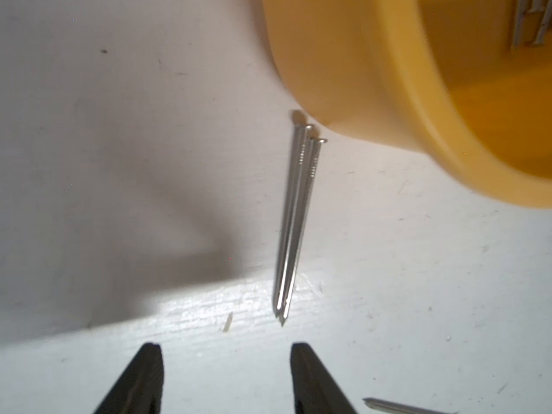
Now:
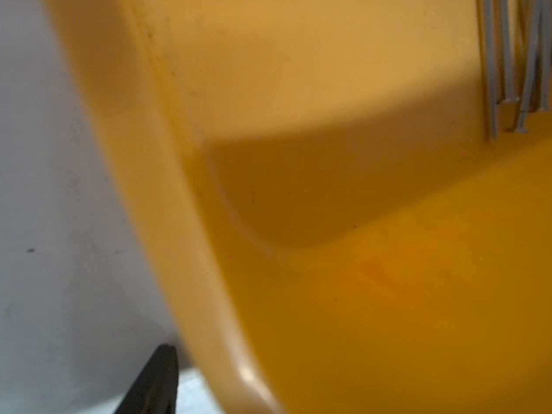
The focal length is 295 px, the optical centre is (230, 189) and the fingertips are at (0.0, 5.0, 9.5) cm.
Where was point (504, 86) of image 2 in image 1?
out of view
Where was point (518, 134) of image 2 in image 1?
[535, 48]
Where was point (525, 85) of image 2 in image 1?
out of view
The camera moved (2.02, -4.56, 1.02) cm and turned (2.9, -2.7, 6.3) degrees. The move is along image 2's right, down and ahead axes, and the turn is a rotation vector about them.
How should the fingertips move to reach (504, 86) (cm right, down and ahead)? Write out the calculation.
Same point in image 1: out of view, so can't triangulate
Depth ≈ 11.1 cm
Right of the camera ≈ 10.4 cm
Down from the camera ≈ -3.6 cm
From the fingertips = (right, down, depth) - fingertips = (10.4, -3.6, 11.1) - (0.0, 5.0, 9.5) = (10.4, -8.6, 1.6) cm
Would closing now pinch that exact spot? no
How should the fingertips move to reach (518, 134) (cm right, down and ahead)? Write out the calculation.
Same point in image 1: (535, 48)
Lens distortion: small
Without the rotation = (535, 48) rotated by (-2.9, 2.7, -6.3) degrees = (539, 26)
Shift in y = 26 - 134 = -108 px
Pixels from centre = 26 - 189 = -163 px
Depth = (focal length · move down - pixels from centre · move ahead) / shift = (295 · (-4.56) - (-163) · 1.02) / (-108) = (-1345.2 - (-166.26)) / (-108) = -1178.94 / (-108) = 10.9 cm
Right of the camera = (x - centre x) · depth / focal length = (518 - 230) · 10.9 / 295 = 10.6 cm
Down from the camera = (y - centre y) · depth / focal length = (134 - 189) · 10.9 / 295 = -2.0 cm
From the fingertips = (right, down, depth) - fingertips = (10.6, -2.0, 10.9) - (0.0, 5.0, 9.5) = (10.6, -7.0, 1.4) cm
Would closing now pinch that exact spot? no
